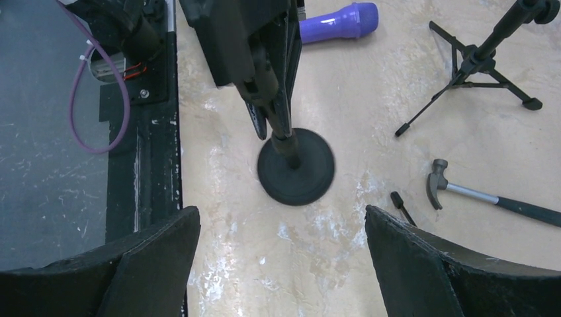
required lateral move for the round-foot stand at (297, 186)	right
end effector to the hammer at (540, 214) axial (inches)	4.3
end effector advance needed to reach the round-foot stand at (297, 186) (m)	0.162
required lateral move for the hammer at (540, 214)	right
